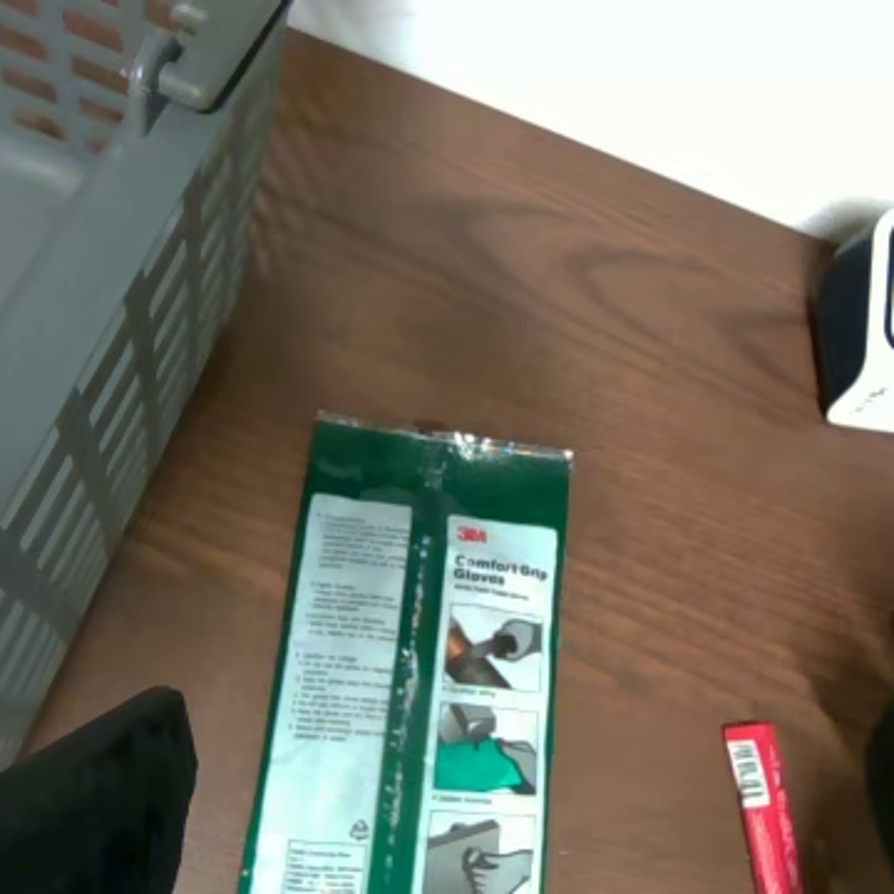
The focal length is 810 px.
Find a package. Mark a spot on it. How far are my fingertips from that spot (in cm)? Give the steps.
Where the fingertips would meet: pixel (518, 734), depth ≈ 9.5 cm
Package: pixel (401, 803), depth ≈ 37.7 cm
Forward = object depth - fingertip depth = 37.7 - 9.5 = 28.2 cm
Right of the fingertips ≈ -5.8 cm
Down from the fingertips ≈ 13.3 cm
Straight-line distance = sqrt(forward^2 + right^2 + down^2) = sqrt(28.2^2 + (-5.8)^2 + 13.3^2) = 31.7 cm
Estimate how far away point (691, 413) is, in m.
0.51
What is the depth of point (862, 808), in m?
0.45
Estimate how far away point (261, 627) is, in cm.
38.8
